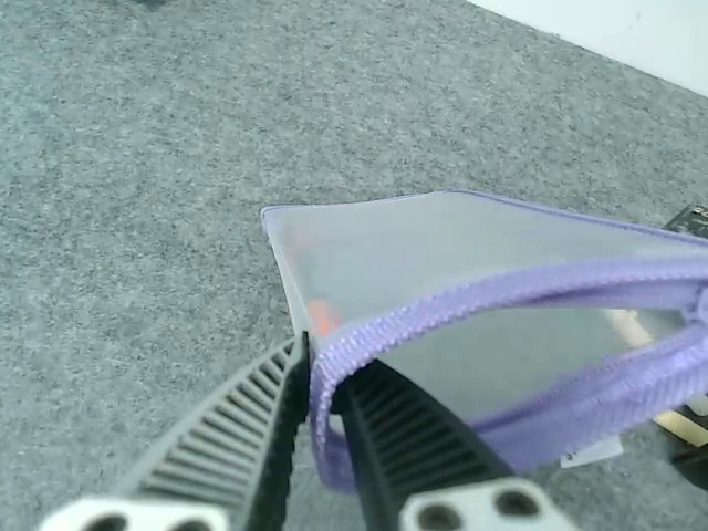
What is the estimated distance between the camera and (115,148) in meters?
0.31

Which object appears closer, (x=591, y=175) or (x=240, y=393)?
(x=240, y=393)

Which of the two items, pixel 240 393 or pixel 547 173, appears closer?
pixel 240 393

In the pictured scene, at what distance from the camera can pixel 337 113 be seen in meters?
0.36

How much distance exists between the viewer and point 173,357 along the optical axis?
10.12 inches

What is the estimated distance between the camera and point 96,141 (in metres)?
0.31

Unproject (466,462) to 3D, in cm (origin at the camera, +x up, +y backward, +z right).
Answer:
(-3.5, -8.7, 2.0)

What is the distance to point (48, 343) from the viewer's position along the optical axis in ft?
0.82

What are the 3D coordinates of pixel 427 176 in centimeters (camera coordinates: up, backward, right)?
(6.1, -34.4, 5.2)

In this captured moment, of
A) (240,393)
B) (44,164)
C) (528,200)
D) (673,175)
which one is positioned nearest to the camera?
(240,393)

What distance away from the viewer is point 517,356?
27.2 cm

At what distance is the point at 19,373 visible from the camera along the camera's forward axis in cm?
24.1

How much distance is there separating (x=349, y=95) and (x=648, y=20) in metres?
0.26

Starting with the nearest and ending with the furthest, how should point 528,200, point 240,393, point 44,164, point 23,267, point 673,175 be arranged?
point 240,393, point 23,267, point 44,164, point 528,200, point 673,175

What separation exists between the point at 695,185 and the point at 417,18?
0.845 feet

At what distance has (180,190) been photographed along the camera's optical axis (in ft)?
1.00

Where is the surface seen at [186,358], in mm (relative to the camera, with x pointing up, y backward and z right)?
(-49, -258, -86)

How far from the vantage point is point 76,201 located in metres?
0.29

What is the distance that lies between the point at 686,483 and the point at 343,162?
274 mm

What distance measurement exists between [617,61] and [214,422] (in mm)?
479

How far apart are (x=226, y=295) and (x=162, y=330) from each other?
0.122 feet

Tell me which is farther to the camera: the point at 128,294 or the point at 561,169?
the point at 561,169

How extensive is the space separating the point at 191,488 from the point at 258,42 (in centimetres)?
36.5
